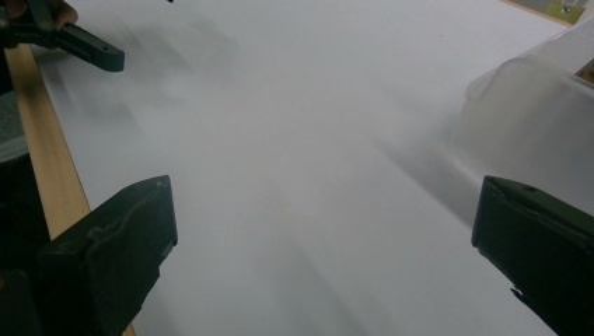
The range from the camera to point (x=362, y=139) is 245 millimeters.
By my estimate, point (x=135, y=263) is 67 millimeters from the camera.
For point (x=223, y=310) versus point (x=87, y=46), closer to the camera is point (x=223, y=310).
As the crow flies, point (x=362, y=139) to point (x=87, y=46) is 214 millimeters.
The camera is separated from point (x=52, y=53) by 313 millimeters.
From point (x=223, y=310) to point (x=360, y=270) it is 82 millimeters.
Straight-line distance, point (x=135, y=263) to point (x=556, y=81): 204 millimeters.
Measured from the camera, point (x=556, y=81) is 157 millimeters away.
